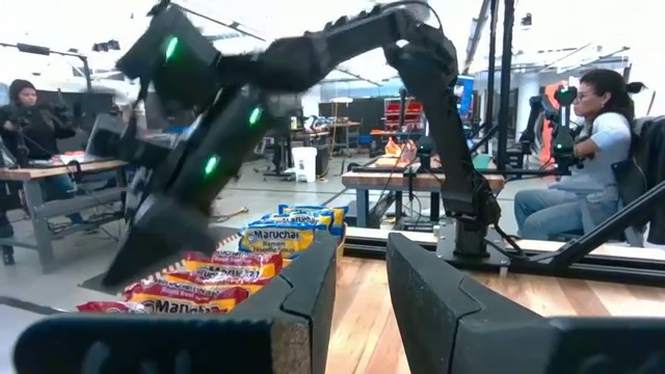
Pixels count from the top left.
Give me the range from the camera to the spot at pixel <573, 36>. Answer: 413 centimetres
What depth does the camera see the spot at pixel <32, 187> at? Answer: 280 centimetres
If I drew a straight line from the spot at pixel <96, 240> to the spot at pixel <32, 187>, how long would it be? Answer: 97 centimetres
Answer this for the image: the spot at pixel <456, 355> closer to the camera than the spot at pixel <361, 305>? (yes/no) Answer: yes
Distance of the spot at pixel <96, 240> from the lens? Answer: 360 centimetres
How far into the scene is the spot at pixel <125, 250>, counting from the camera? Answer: 28 centimetres
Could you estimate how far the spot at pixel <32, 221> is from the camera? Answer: 287 centimetres
